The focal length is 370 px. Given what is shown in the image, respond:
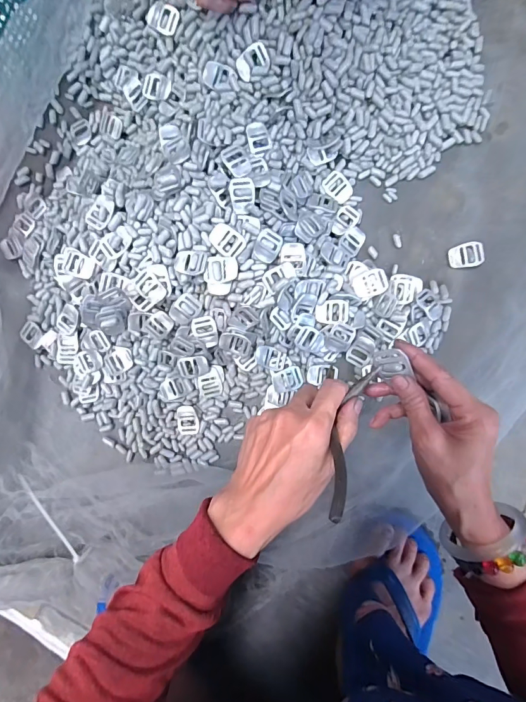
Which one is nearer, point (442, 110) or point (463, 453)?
point (463, 453)

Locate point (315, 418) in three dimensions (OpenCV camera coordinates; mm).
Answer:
(38, 49, 271)

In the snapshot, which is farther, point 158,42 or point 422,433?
point 158,42

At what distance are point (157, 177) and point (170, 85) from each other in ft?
0.45

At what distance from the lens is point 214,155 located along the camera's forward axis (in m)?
0.45

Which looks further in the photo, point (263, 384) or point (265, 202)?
point (263, 384)

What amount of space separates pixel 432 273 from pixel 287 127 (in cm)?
25.7

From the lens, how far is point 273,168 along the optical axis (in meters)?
0.47

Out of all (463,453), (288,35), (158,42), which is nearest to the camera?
(463,453)

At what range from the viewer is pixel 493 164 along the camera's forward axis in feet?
1.52

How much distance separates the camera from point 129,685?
24.1cm

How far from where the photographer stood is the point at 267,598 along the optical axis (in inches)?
18.85

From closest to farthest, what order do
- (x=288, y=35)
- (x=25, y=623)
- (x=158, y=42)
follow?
1. (x=288, y=35)
2. (x=158, y=42)
3. (x=25, y=623)

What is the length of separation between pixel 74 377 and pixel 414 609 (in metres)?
0.51

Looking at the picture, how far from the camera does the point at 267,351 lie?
47.4 centimetres

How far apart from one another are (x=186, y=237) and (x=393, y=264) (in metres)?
0.26

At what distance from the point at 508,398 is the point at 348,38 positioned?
43.8 centimetres

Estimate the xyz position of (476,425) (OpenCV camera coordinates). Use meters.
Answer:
(0.149, 0.052, 0.261)

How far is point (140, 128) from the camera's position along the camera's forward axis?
1.640ft

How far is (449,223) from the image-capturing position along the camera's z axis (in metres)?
0.47

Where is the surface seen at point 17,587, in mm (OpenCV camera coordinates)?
(-308, 297, 468)

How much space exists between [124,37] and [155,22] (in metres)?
0.05

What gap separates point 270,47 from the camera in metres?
0.43
